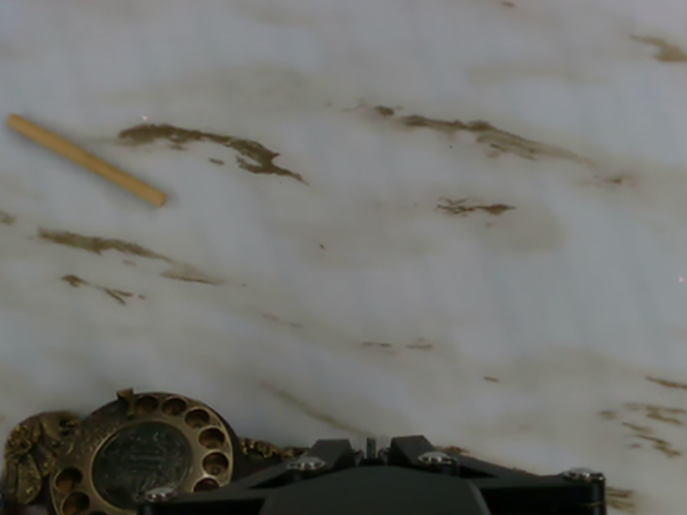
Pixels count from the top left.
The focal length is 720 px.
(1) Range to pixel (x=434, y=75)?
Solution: Somewhere near 42.8 centimetres.
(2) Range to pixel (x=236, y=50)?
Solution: Somewhere near 43.3 centimetres.
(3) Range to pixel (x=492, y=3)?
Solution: Somewhere near 42.7 centimetres.
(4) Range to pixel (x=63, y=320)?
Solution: Somewhere near 43.5 centimetres.
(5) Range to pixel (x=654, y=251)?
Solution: Somewhere near 42.2 centimetres.
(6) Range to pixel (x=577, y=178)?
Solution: Somewhere near 42.5 centimetres.
